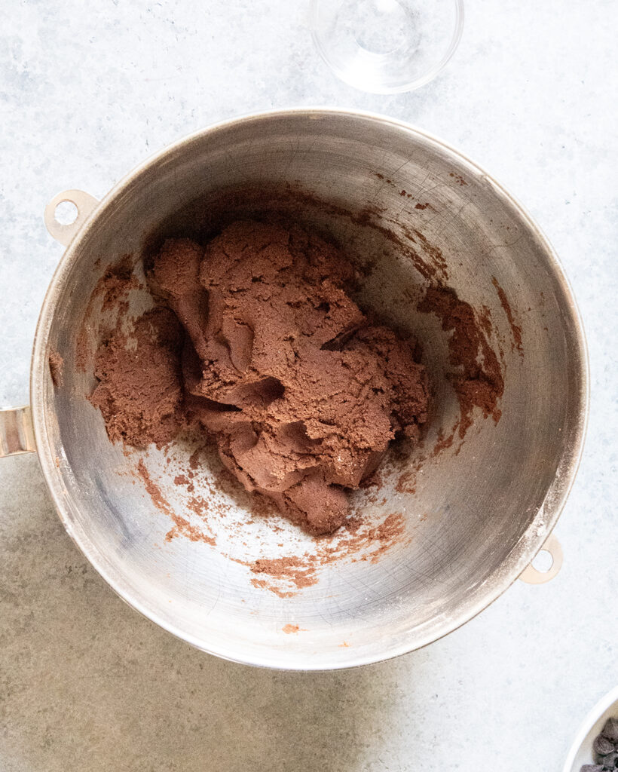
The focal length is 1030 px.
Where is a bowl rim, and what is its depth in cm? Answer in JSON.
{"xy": [516, 554], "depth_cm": 41.2}
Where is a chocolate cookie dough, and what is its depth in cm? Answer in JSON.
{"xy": [265, 366], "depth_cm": 43.9}
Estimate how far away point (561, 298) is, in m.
0.405
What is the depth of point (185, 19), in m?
0.480
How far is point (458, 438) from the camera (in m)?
0.462
